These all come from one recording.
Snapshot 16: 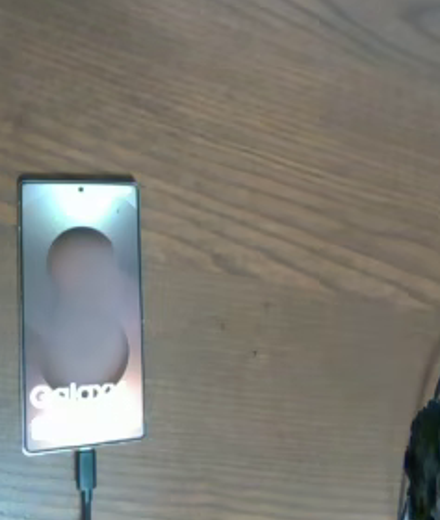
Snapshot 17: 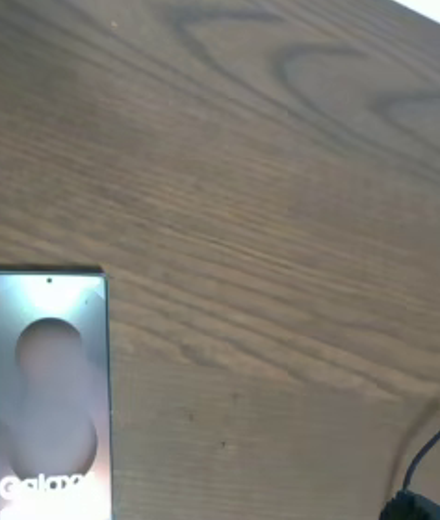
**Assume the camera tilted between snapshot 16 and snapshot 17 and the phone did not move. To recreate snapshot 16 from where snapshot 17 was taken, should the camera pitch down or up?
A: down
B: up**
A

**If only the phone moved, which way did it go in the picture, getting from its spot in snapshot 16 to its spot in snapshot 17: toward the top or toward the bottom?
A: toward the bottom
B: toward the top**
A

